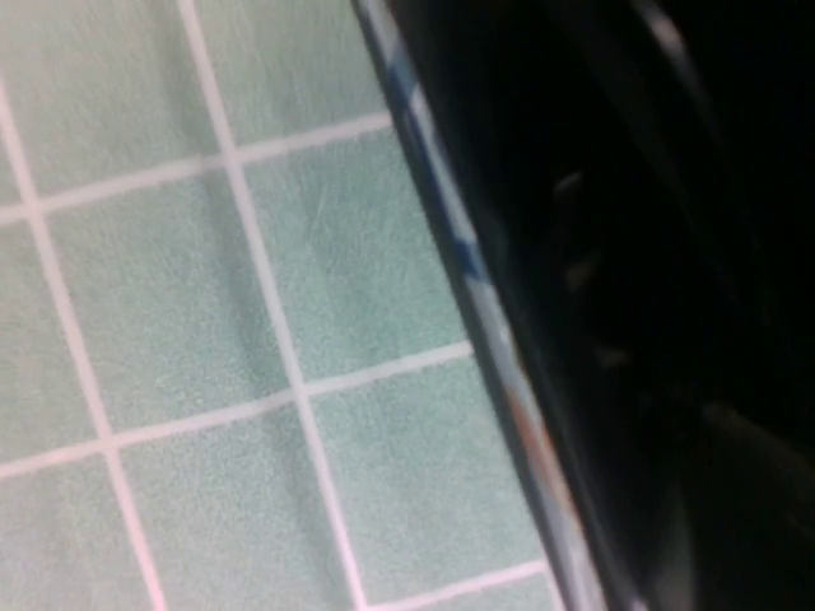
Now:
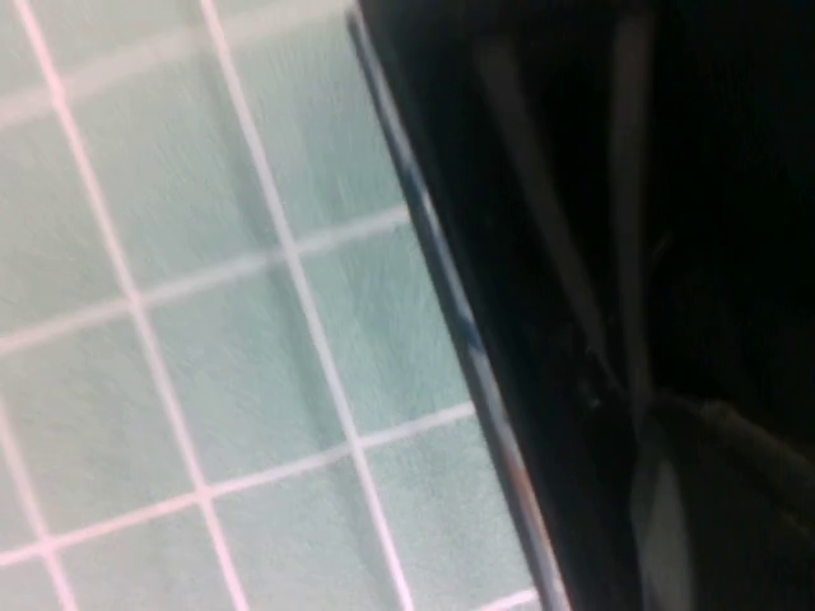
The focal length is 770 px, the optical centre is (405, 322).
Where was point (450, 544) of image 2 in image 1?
[403, 512]
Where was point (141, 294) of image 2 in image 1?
[42, 199]
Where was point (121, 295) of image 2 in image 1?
[17, 199]
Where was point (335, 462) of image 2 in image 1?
[274, 412]
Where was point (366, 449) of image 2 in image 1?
[312, 398]
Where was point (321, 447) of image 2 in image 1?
[257, 393]
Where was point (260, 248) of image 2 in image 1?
[193, 154]
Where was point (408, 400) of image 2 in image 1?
[364, 343]
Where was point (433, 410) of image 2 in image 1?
[393, 357]
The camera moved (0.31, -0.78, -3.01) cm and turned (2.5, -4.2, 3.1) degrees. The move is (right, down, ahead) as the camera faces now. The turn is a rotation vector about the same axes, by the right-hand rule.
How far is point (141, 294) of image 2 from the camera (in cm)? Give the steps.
Same point in image 1: (42, 199)
Lens distortion: small
With the camera's turn undone = (42, 199) rotated by (-2.5, 4.2, -3.1) degrees = (106, 254)
Disparity in y = 254 - 294 = -40 px
Pixels from centre = 254 - 322 = -68 px
Depth = (focal length * move down - pixels from centre * move ahead) / disparity = (770 * (-0.78) - (-68) * (-3.01)) / (-40) = (-600.6 - 204.68) / (-40) = -805.28 / (-40) = 20.1 cm
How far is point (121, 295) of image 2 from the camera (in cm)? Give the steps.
Same point in image 1: (17, 199)
Lens distortion: small
With the camera's turn undone = (17, 199) rotated by (-2.5, 4.2, -3.1) degrees = (82, 256)
Disparity in x = 82 - 121 = -39 px
Pixels from centre = 82 - 405 = -323 px
Depth = (focal length * move right - pixels from centre * move ahead) / disparity = (770 * 0.31 - (-323) * (-3.01)) / (-39) = (238.7 - 972.23) / (-39) = -733.53 / (-39) = 18.8 cm
